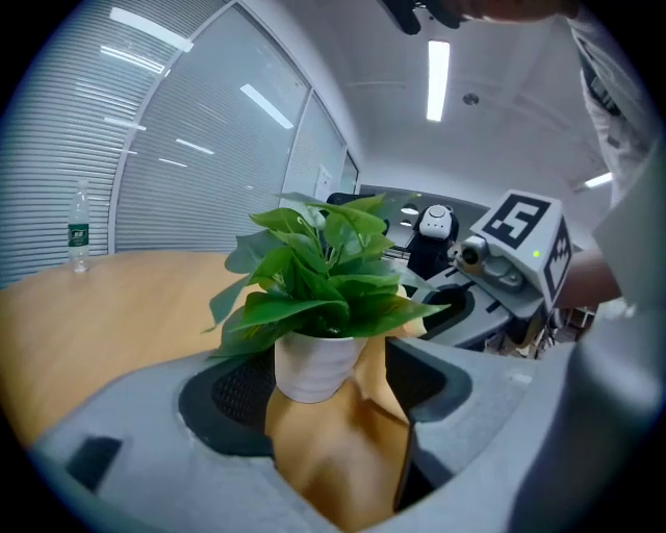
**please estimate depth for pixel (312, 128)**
The depth is 54.6 inches.

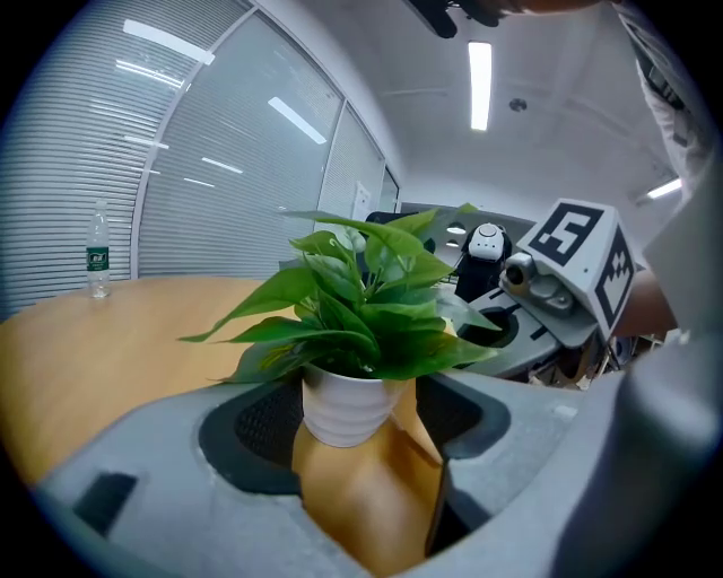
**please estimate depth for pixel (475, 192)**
The depth is 100.6 inches.

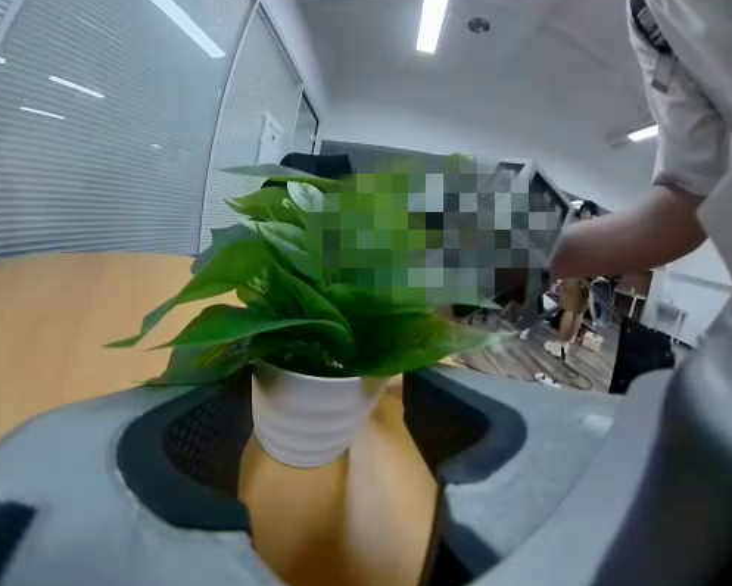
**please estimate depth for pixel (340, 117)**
The depth is 107.3 inches.

